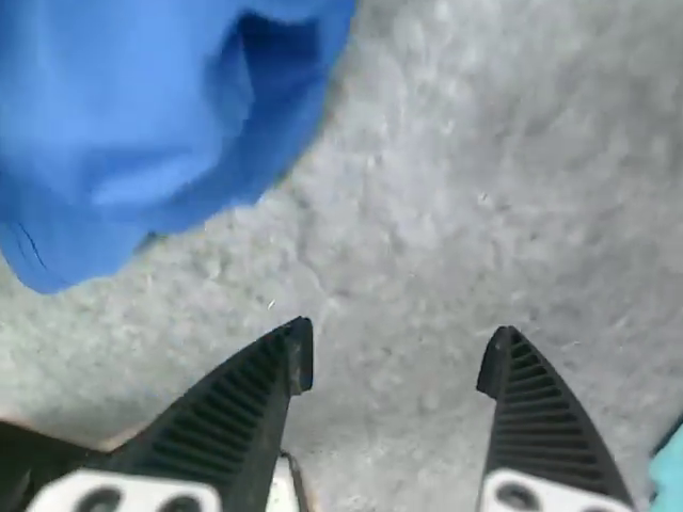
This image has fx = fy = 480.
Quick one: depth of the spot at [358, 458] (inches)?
11 inches
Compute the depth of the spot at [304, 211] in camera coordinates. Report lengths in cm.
21 centimetres
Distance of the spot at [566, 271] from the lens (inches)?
9 inches
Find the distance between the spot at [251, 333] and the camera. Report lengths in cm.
24 centimetres
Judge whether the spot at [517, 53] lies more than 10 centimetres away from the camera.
yes
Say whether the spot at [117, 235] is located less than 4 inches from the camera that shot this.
no
